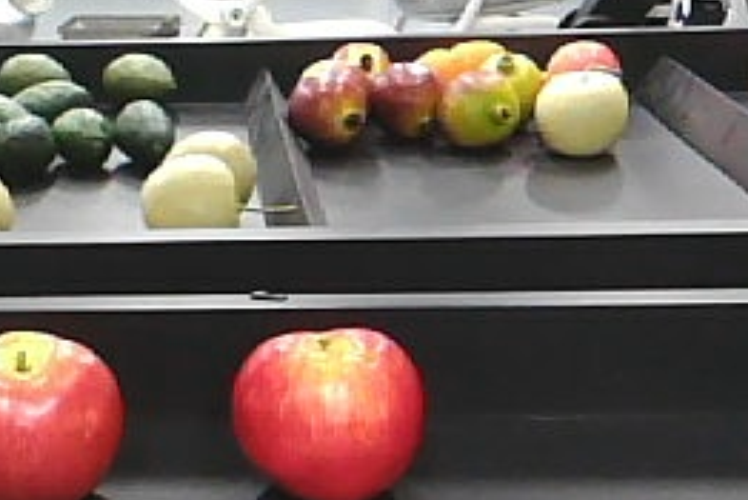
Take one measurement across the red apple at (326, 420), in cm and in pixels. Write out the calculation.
Actual size ≈ 9.6 cm
Edge pixels: (235, 420), (423, 420)
Size in pixels = 423 - 235 = 188 px
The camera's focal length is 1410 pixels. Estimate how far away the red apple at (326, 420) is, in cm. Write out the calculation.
Distance from the camera = focal length · actual size / size in pixels = 1410 · 9.6 / 188 = 72.0 cm
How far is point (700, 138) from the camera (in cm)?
137.0
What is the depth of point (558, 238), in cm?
90.4
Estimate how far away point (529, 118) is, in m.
1.461
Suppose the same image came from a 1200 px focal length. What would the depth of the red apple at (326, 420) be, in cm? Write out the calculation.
Distance from the camera = focal length · actual size / size in pixels = 1200 · 9.6 / 188 = 61.3 cm
